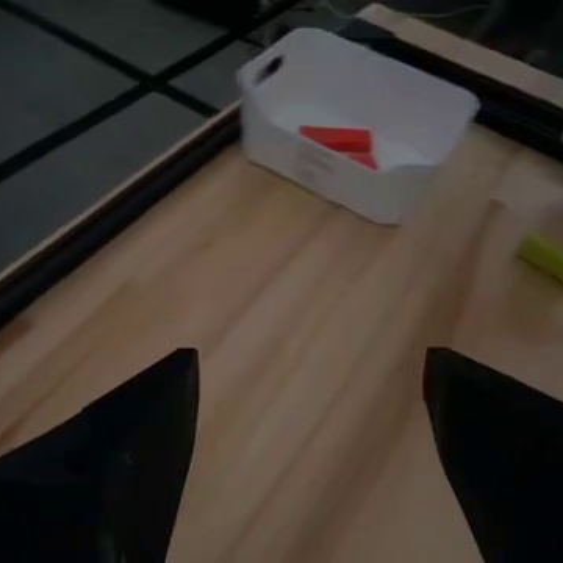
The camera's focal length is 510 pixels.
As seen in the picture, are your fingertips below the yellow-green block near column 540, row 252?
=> yes
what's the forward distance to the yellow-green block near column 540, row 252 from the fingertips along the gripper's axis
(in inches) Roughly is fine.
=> 14 inches
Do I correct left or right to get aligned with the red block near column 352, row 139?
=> right
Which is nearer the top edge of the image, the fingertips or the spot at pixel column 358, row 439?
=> the fingertips
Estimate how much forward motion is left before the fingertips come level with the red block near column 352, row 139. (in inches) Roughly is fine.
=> 17 inches
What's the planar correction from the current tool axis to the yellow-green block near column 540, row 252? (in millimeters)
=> right 235 millimeters, down 72 millimeters
